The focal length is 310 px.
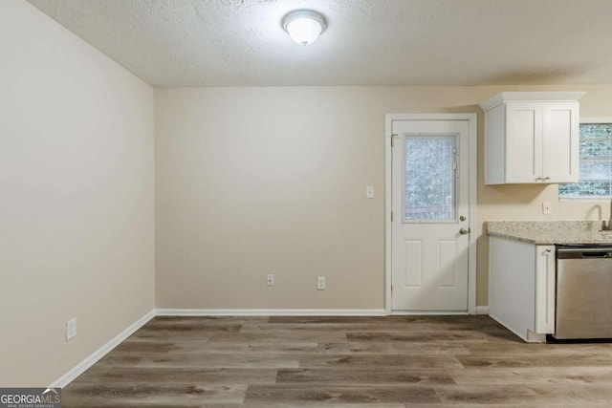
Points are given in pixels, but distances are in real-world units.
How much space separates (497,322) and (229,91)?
3589mm

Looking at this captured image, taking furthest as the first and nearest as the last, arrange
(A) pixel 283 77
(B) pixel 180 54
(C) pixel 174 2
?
(A) pixel 283 77
(B) pixel 180 54
(C) pixel 174 2

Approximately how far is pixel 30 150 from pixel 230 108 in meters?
1.79

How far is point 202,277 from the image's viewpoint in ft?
10.8

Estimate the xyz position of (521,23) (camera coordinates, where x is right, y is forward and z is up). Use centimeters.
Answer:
(143, 205, 120)

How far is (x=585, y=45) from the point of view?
2.38 m

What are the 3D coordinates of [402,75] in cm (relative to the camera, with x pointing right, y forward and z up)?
(91, 293, 122)

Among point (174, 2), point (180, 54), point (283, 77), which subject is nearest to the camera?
point (174, 2)

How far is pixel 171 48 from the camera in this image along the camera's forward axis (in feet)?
7.86

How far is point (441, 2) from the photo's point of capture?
183 centimetres

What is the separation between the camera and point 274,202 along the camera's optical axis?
10.7ft

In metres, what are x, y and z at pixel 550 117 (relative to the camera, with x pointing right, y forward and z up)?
(2.27, 2.89, 0.81)

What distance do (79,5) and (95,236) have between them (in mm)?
1556

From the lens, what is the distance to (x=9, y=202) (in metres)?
1.70

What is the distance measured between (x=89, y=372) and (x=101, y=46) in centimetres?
241

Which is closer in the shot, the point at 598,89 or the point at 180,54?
the point at 180,54

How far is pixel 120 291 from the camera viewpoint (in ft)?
8.86

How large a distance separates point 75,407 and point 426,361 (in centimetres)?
232

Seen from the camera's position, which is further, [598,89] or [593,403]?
[598,89]

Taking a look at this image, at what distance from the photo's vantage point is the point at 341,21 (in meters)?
2.03

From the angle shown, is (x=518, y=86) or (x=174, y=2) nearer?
(x=174, y=2)

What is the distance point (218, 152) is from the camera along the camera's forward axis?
129 inches

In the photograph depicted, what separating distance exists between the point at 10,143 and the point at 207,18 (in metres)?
1.35
